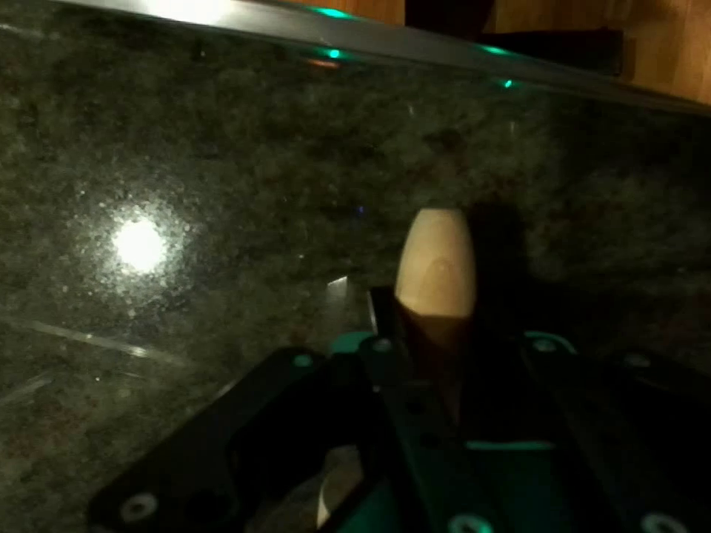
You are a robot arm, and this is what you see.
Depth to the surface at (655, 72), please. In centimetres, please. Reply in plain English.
Depth: 103.2 cm.
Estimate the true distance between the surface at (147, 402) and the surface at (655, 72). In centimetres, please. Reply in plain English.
I get 111.7 cm.
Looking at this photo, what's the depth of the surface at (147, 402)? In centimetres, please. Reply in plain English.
Maybe 20.8 cm.
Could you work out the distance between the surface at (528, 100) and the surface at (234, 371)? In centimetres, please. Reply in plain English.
Close to 14.2 cm.
